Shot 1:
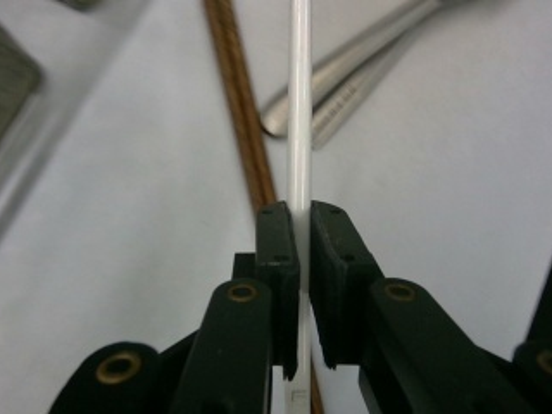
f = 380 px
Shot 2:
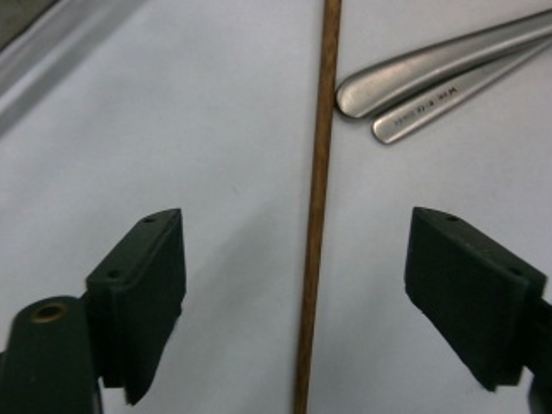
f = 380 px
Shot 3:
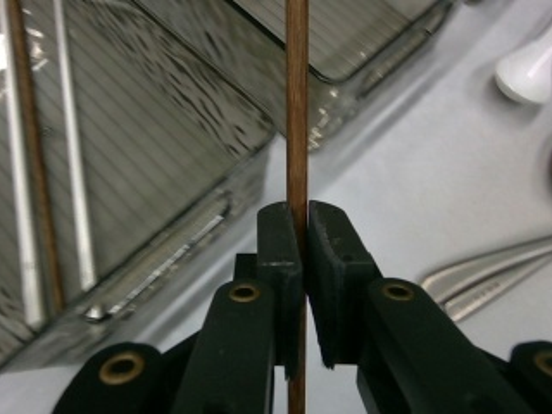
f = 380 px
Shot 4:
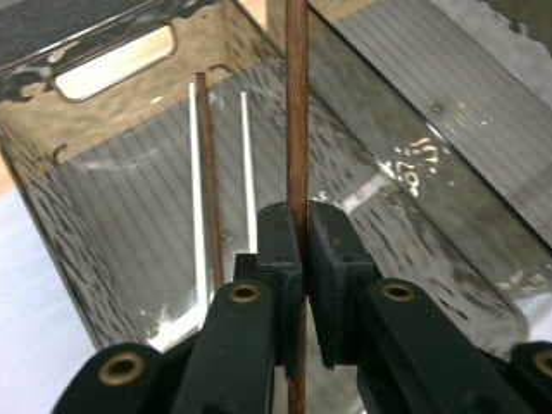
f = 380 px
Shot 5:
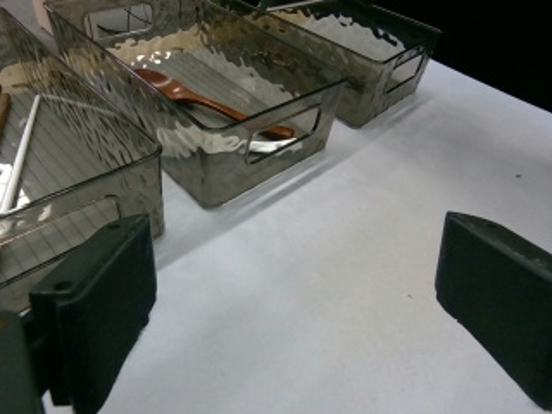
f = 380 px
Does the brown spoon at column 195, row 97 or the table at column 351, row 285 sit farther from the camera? The brown spoon.
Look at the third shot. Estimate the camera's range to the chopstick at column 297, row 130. Around 9.5 centimetres.
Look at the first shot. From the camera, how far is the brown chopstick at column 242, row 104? Around 18.5 centimetres.
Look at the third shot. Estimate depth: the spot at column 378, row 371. Around 6.4 centimetres.
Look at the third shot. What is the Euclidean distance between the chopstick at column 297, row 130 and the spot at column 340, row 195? Around 15.2 centimetres.
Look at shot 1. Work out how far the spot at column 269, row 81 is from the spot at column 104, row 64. Around 8.4 centimetres.
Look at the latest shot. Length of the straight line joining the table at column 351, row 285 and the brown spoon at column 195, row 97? Around 24.1 centimetres.
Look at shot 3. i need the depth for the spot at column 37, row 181 Around 22.1 centimetres.
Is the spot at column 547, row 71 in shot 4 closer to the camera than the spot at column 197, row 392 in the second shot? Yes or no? No.
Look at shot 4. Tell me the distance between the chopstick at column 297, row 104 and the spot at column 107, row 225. Around 19.6 centimetres.
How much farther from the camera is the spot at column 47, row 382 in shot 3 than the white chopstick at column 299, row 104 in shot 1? 10.4 centimetres.
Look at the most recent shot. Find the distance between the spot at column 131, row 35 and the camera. Around 42.8 centimetres.
